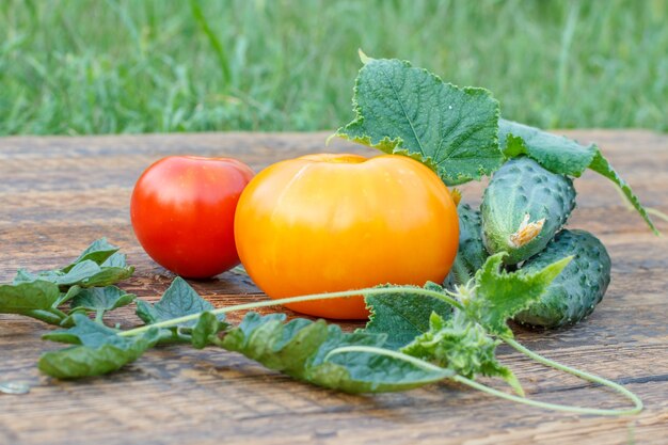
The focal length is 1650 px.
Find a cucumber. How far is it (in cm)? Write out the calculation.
Pixel: (524, 208)
Edge pixels: (494, 253), (547, 171)
Size in the image = √((547 − 494)² + (253 − 171)²) = 98 px
True size ≈ 4.4 cm
Depth = focal length × true size ÷ size in the image = 1650 × 4.4 ÷ 98 = 74.1 cm
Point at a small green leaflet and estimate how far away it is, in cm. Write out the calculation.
Pixel: (312, 353)
Edge pixels: (226, 334), (450, 375)
Size in the image = √((450 − 226)² + (375 − 334)²) = 228 px
True size ≈ 8.9 cm
Depth = focal length × true size ÷ size in the image = 1650 × 8.9 ÷ 228 = 64.4 cm
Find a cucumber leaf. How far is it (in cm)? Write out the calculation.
Pixel: (425, 120)
Edge pixels: (354, 88), (502, 154)
Size in the image = √((502 − 354)² + (154 − 88)²) = 162 px
True size ≈ 7.6 cm
Depth = focal length × true size ÷ size in the image = 1650 × 7.6 ÷ 162 = 77.4 cm
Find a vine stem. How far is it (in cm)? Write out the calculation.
Pixel: (298, 299)
Edge pixels: (118, 334), (455, 299)
Size in the image = √((455 − 118)² + (334 − 299)²) = 339 px
True size ≈ 13.7 cm
Depth = focal length × true size ÷ size in the image = 1650 × 13.7 ÷ 339 = 66.7 cm
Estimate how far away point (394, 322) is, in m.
0.705
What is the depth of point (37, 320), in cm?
71.7
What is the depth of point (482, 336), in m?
0.649
